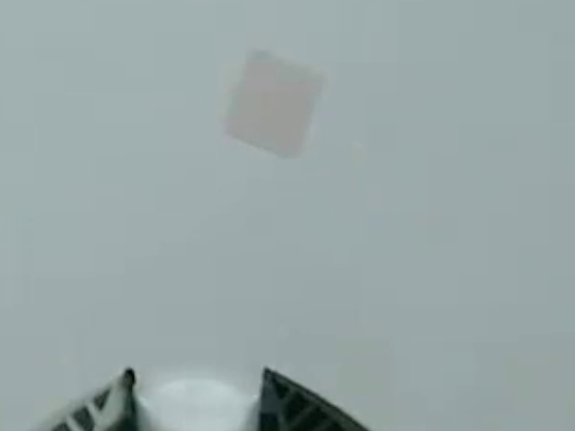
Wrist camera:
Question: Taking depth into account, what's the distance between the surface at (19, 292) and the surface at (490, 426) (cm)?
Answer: 38.6

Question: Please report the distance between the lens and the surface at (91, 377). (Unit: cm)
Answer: 54.3

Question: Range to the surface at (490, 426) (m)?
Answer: 0.683

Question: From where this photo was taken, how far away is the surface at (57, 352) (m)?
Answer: 0.528

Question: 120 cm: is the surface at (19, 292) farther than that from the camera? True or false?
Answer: false

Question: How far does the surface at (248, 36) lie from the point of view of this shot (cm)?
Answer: 54.1

